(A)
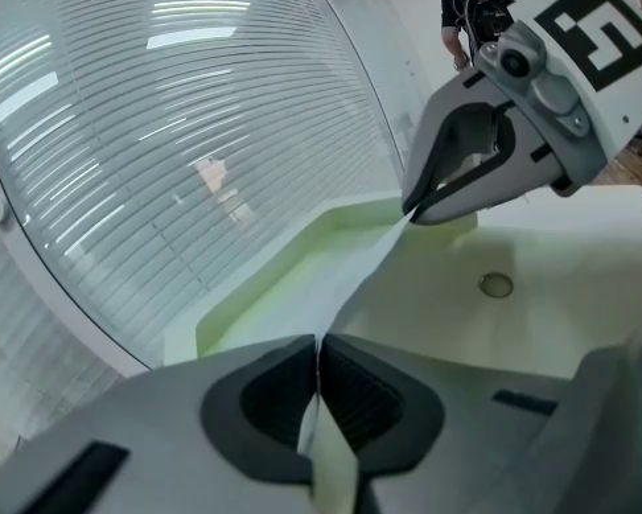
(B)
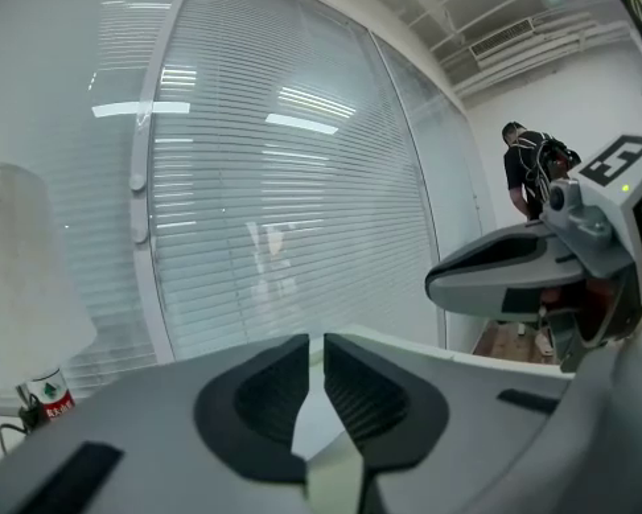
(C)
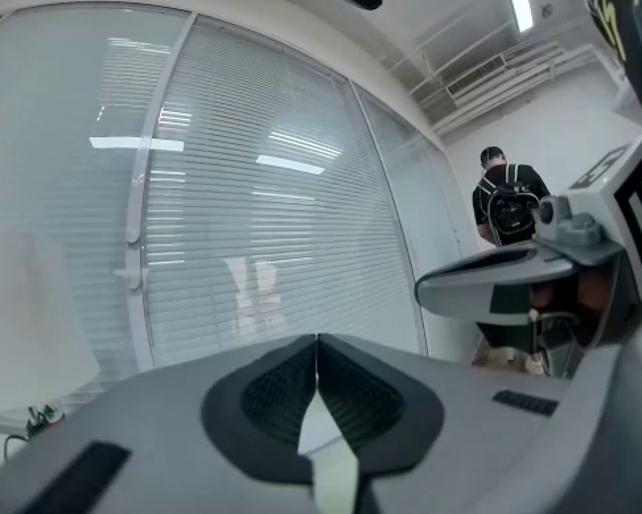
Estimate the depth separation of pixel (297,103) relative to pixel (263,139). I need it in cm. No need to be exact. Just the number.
12

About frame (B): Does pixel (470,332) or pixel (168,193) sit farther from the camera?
pixel (470,332)

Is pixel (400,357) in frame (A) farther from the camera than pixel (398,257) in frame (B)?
No

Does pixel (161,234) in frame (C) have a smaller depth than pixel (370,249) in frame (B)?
Yes

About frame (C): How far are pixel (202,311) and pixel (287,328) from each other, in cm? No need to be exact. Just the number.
21

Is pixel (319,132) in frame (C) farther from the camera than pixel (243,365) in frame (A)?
Yes

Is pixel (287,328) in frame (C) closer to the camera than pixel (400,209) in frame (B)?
Yes

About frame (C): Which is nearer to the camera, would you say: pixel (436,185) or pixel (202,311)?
pixel (202,311)

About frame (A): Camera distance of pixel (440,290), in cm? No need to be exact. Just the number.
16

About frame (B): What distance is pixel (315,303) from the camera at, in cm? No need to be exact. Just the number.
47

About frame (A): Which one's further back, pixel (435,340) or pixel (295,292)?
pixel (295,292)

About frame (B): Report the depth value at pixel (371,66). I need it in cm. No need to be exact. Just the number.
66

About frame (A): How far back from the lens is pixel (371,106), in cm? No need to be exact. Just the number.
61

